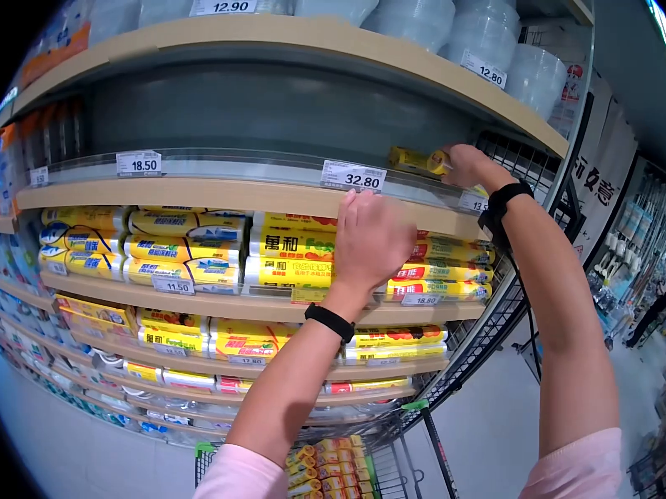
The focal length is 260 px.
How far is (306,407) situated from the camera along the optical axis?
0.877 ft

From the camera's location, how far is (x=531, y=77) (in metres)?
0.314

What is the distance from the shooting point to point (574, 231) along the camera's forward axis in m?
0.443

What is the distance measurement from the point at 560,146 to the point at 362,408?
1.086 metres

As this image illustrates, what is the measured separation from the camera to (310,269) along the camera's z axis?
44.8cm

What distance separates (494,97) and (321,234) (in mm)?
419

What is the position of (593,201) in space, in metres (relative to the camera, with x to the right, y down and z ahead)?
(1.763, -0.369, 1.056)

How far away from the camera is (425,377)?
0.816m

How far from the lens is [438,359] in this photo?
2.202ft

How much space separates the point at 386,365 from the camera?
0.618 m

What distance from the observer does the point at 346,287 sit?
0.350 m

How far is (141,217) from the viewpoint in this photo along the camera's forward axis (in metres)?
0.409

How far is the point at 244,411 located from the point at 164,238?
0.348 meters

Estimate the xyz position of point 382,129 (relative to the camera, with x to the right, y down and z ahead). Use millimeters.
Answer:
(127, -329, 640)

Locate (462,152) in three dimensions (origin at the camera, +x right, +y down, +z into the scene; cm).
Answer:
(20.2, -15.8, 35.2)

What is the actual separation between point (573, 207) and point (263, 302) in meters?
0.738
